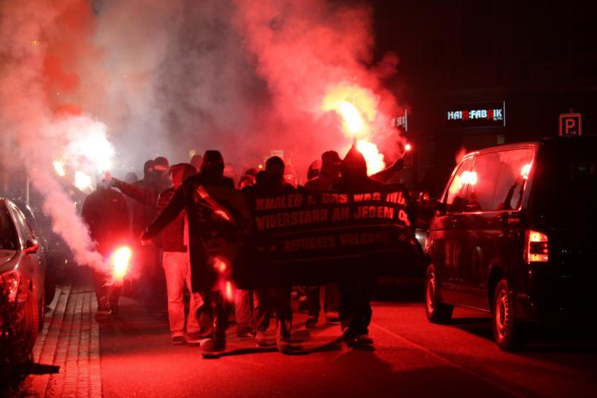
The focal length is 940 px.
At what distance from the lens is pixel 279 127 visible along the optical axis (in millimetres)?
36161

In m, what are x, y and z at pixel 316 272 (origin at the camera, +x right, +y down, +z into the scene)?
(0.18, 0.73, 9.31)

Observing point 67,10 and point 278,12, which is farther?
point 278,12

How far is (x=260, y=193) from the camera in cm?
934

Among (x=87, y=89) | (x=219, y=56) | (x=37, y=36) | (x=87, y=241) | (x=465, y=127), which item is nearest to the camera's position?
(x=87, y=241)

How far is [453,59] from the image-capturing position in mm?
40423

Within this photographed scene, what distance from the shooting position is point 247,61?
24002 mm

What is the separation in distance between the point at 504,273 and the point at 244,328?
9.96ft

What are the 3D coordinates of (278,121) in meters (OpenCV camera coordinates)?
(-0.73, -2.82, 34.04)

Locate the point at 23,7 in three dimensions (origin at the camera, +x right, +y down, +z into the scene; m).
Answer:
(-4.67, -3.25, 15.89)

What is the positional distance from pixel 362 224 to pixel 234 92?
2197 cm

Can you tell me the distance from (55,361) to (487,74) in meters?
32.9

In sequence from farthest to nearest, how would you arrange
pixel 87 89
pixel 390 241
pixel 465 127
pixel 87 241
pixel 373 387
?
pixel 465 127 → pixel 87 89 → pixel 87 241 → pixel 390 241 → pixel 373 387

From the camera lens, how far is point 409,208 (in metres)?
9.60

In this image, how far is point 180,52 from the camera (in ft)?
87.3

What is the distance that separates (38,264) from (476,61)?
106ft

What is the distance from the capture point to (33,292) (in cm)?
930

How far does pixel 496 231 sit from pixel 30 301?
15.5 ft

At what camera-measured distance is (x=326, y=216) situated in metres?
9.38

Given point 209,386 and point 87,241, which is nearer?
point 209,386

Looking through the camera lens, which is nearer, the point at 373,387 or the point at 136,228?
the point at 373,387

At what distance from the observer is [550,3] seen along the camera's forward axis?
39151 mm

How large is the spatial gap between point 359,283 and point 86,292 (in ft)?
28.1
